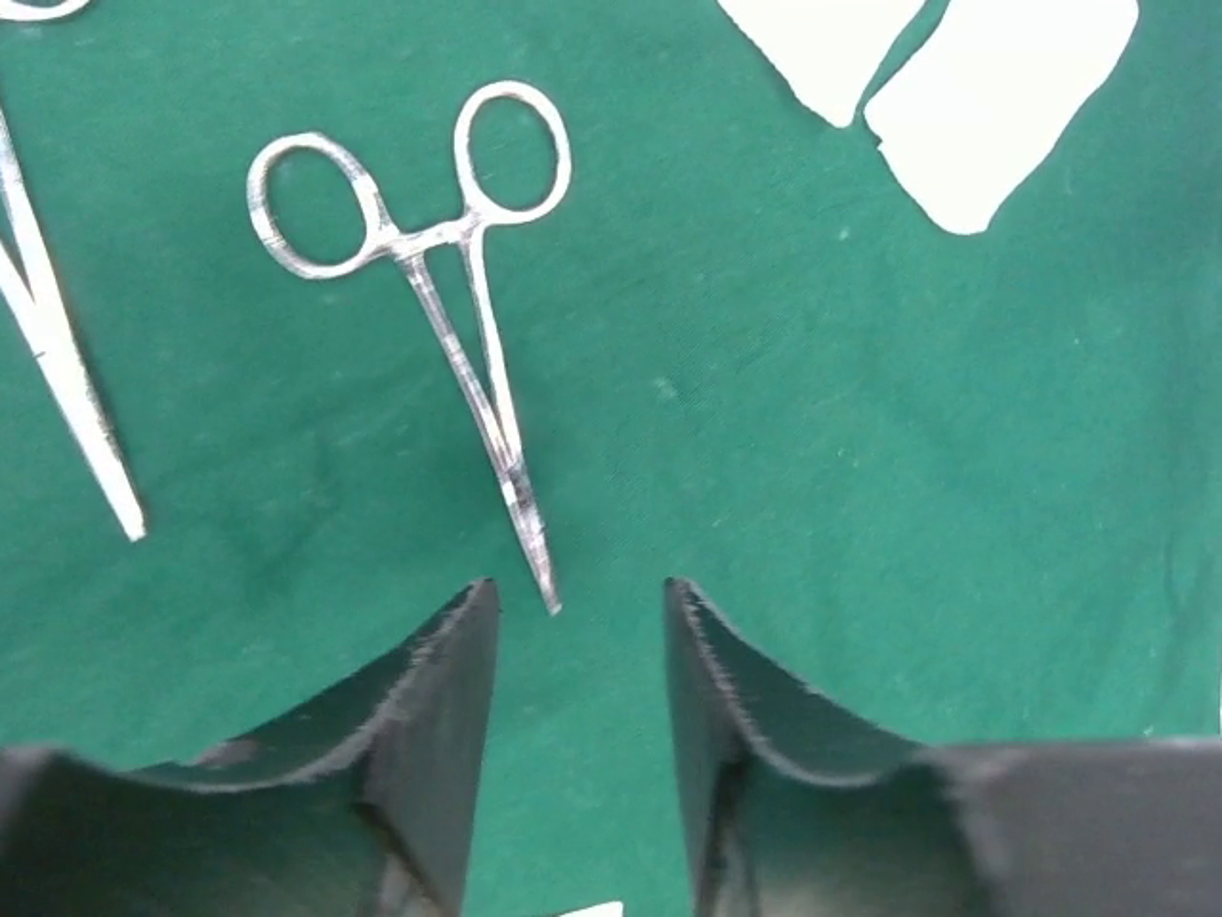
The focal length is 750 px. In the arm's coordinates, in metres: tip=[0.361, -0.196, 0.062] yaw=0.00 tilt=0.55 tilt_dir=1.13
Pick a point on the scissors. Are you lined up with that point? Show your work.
Scissors: at (388, 239)
Spot straight below the gripper: (541, 497)
Gap right in the picture ~ -0.032 m
Gap up in the picture ~ 0.064 m
Picture right, in the arm's axes = (cos(yaw), sin(yaw)) = (cos(0.00), sin(0.00)) = (1.000, 0.000)
Picture up, in the arm's axes = (-sin(yaw), cos(yaw)) = (0.000, 1.000)
Move = gap right * picture right + gap up * picture up = -0.032 * (1.000, 0.000) + 0.064 * (0.000, 1.000) = (-0.032, 0.064) m
New position = tip + move = (0.361, -0.196) + (-0.032, 0.064) = (0.329, -0.132) m
Length of the move = sqrt((-0.032)**2 + 0.064**2) = 0.072 m
Lined up (within 0.02 m)? 0.072 >= 0.02, so no
